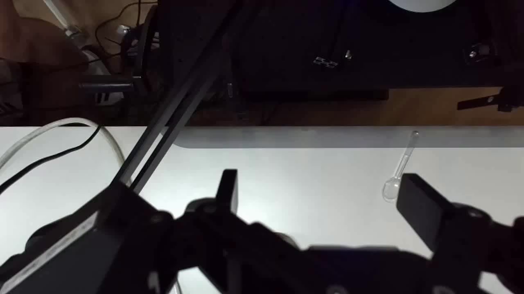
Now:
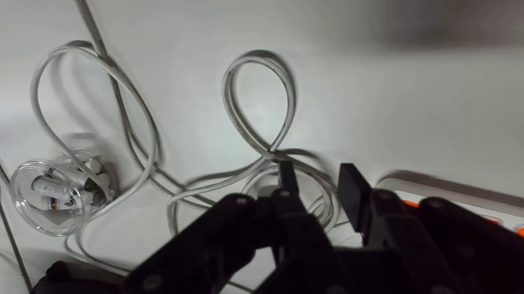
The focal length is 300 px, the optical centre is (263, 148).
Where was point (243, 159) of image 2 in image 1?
out of view
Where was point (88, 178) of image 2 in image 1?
out of view
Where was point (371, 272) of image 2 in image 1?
on the gripper
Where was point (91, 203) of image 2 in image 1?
out of view
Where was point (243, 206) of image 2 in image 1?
on the gripper
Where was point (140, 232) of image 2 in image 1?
out of view
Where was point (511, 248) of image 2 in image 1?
on the gripper
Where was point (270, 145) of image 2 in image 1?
out of view
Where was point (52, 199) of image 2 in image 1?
out of view
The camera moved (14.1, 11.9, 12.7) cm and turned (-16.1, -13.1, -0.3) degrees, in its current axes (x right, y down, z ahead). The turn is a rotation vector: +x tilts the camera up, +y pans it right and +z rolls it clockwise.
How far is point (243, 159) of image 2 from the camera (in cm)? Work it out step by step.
In image 1: out of view, so can't triangulate
Estimated depth ≈ 41.8 cm
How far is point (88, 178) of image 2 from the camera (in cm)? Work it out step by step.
In image 1: out of view, so can't triangulate
Estimated depth ≈ 44.8 cm
